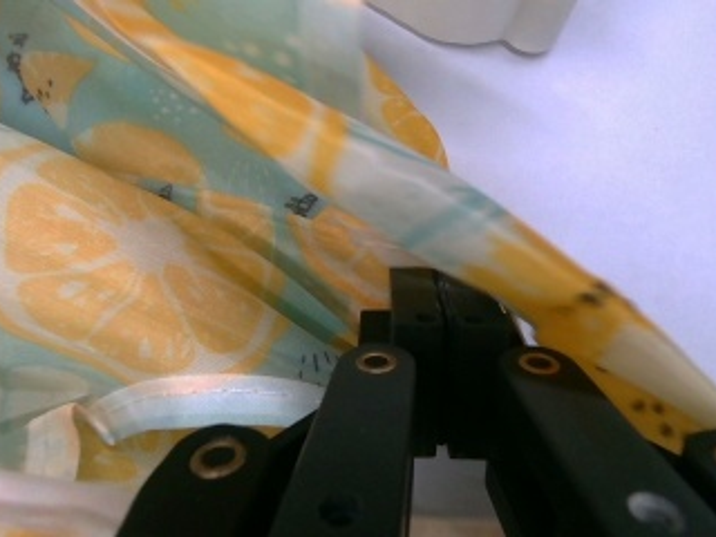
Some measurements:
How far is the fabric at pixel [135, 245] from me, looking through this camera? No need to be exact.
Answer: approx. 9 centimeters
What depth does the camera see the spot at [182, 280] at? No need to be exact.
Answer: approx. 9 centimeters
Give the depth of the spot at [202, 224] relative to the camera. No need to be exact.
Answer: approx. 10 centimeters
